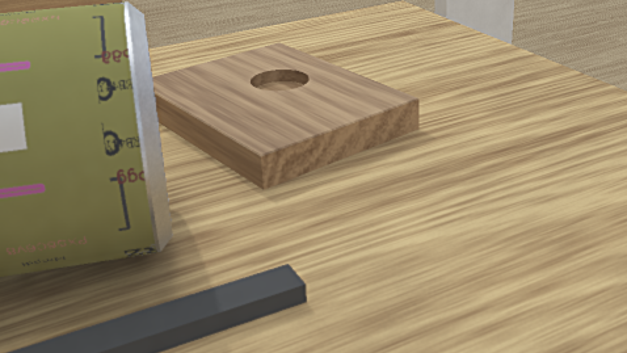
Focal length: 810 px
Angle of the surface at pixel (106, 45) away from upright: 60 deg
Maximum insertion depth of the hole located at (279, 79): 0.5 cm
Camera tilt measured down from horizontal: 28 deg
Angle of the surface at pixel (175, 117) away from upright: 0 deg
